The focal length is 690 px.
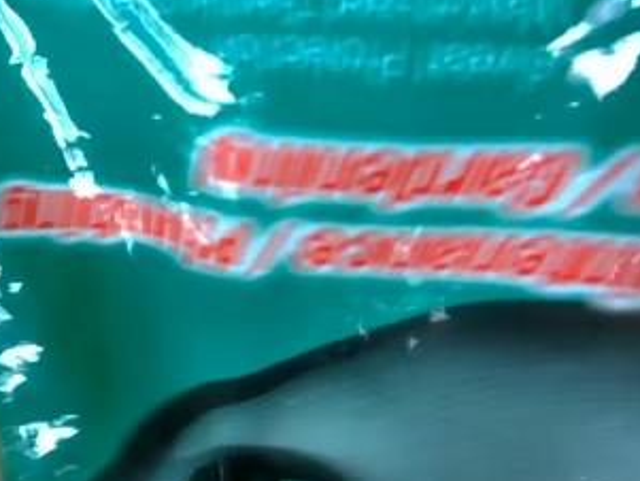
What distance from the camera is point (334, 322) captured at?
0.302 feet

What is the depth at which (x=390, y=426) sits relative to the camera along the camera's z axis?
0.318ft

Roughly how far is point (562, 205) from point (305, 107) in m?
0.03

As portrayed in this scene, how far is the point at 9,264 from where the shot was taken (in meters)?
0.09

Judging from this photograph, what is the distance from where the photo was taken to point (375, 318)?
0.299 ft

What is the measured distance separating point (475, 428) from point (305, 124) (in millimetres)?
47

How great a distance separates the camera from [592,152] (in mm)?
82

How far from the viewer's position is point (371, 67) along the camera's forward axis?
0.262 ft

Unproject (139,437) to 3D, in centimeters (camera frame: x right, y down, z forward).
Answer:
(-2.7, 3.0, 10.2)

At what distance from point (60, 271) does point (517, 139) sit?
61mm

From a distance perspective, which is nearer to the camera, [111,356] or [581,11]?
[581,11]

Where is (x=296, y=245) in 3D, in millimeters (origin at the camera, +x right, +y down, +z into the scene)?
(-3, 1, 88)

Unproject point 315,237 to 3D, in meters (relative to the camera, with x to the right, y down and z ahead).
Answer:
(-0.001, 0.000, 0.088)

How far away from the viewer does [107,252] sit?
9.1cm

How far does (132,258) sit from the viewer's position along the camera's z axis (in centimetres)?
9.1

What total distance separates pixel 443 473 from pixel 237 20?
0.07 m

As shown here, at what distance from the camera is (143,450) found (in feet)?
0.34
